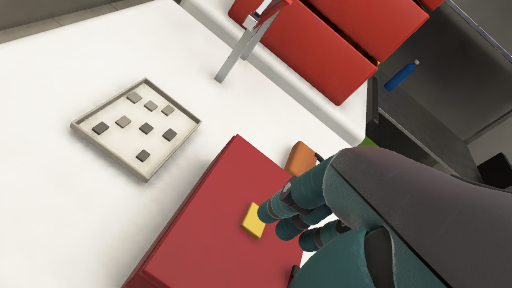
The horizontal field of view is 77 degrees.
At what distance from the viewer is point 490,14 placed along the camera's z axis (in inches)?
79.71

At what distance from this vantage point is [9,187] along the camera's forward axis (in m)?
0.297

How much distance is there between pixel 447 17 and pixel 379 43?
68.72 inches

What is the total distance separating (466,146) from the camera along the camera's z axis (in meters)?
2.352

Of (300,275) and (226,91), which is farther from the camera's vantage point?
(226,91)

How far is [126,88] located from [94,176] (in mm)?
141

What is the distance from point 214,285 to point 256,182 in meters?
0.138

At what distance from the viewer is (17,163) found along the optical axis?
314 millimetres

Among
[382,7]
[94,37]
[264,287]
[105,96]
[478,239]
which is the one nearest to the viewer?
[478,239]

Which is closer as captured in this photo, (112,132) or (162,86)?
(112,132)

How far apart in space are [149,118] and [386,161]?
1.271 feet

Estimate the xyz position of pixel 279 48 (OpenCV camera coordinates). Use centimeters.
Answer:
(6.0, -24.3, 82.0)

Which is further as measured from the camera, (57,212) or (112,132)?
(112,132)

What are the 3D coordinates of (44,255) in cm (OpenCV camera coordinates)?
(-18.4, 9.7, 28.0)

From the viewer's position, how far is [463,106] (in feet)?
7.724

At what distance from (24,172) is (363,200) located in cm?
33.8

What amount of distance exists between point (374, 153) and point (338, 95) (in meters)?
0.759

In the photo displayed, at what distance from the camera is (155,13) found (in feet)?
2.067

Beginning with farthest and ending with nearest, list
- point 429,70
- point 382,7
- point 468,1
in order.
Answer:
point 429,70 → point 468,1 → point 382,7

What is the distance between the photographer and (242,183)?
1.211ft

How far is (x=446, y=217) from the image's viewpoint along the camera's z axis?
0.212ft

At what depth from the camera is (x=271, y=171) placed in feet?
1.354

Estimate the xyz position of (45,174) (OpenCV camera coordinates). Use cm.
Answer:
(-21.1, 3.1, 32.3)
